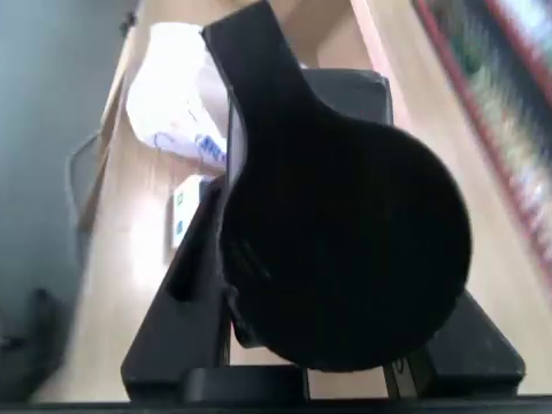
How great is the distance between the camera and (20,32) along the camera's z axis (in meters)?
1.43

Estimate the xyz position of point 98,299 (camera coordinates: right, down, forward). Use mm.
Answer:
(-207, 108, 426)

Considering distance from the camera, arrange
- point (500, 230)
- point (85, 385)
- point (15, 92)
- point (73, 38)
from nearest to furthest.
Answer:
point (85, 385), point (500, 230), point (15, 92), point (73, 38)

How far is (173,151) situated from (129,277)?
20.4cm

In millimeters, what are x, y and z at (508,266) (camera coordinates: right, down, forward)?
(277, 71, 456)

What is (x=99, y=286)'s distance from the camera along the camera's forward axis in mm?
434

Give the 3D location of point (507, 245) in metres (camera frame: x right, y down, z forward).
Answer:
(0.293, 0.049, 0.486)

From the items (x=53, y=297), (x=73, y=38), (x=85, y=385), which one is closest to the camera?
(x=85, y=385)

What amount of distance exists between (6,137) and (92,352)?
112.4 centimetres

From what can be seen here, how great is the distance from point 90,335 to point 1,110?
3.925ft

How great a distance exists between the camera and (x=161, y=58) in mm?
550

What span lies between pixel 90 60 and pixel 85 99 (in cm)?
23.7

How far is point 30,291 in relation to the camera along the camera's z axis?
1006mm

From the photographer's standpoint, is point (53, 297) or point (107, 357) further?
point (53, 297)

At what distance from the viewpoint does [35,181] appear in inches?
46.20

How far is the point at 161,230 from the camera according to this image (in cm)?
51.8

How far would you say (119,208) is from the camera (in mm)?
498

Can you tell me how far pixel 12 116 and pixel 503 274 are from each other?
4.813 feet

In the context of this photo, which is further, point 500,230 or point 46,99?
point 46,99

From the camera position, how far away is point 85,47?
1596mm

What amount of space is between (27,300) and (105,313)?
75.9cm

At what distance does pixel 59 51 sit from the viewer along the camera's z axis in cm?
150.0

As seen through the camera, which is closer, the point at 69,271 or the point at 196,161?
the point at 196,161
